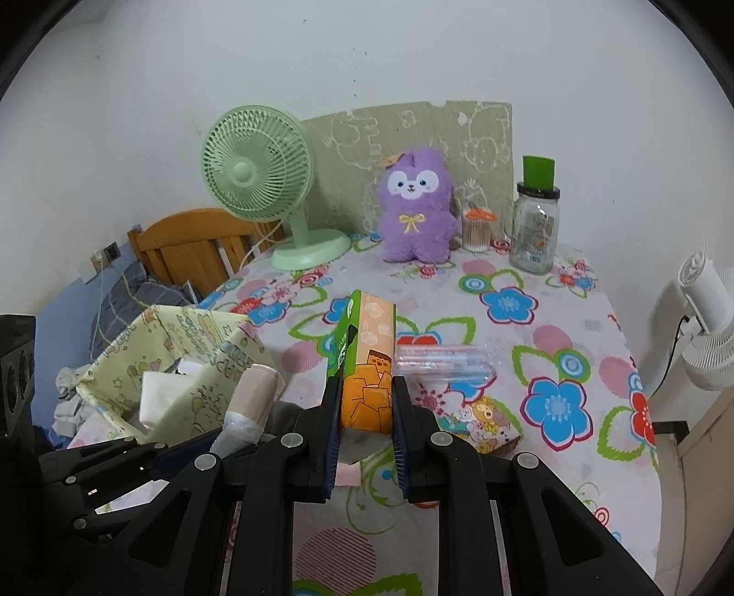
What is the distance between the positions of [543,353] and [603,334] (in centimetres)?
10.8

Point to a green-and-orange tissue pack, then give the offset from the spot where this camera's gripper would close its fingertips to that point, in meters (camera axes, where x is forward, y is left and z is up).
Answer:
(367, 366), offset (-0.019, 0.000, 0.016)

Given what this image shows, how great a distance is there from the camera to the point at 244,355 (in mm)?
227

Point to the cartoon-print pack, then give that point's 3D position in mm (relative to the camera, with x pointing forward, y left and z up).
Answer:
[482,422], at (198, -93, -85)

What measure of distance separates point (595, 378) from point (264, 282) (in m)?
0.54

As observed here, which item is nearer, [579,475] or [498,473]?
[498,473]

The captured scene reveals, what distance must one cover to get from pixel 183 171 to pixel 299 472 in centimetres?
99.6

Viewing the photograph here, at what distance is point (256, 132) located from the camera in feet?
1.12

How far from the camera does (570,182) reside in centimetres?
39.0

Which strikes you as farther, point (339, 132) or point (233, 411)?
point (339, 132)

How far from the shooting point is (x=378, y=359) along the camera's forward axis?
0.375 feet

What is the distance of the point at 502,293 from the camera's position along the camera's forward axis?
14.54 inches

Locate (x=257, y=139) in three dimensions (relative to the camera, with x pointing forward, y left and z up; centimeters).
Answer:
(34.7, 16.3, 26.6)

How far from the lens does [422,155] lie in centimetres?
45.8

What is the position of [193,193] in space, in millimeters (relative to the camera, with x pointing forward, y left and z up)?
(741, 559, 395)

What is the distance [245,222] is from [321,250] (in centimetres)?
32.1

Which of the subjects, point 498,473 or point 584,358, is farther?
point 584,358

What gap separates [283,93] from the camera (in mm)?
474

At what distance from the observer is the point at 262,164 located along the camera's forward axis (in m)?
0.37
